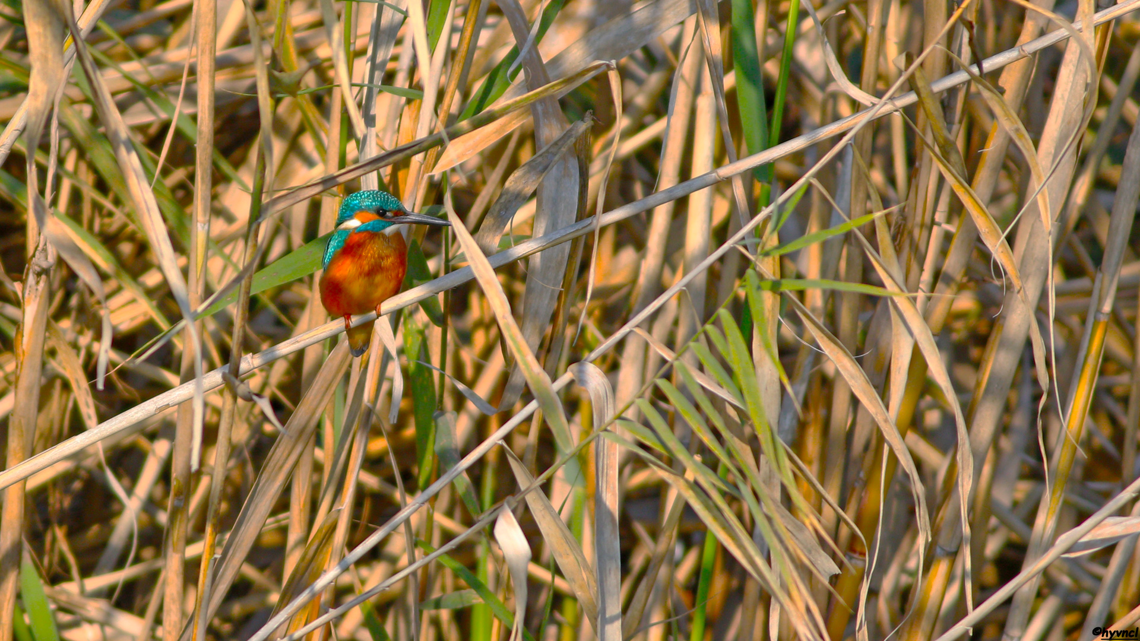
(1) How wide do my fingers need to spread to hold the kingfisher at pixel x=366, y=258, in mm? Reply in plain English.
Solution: That'd be about 58mm.
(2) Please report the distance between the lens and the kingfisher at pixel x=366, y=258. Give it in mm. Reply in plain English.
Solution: That's 662mm.
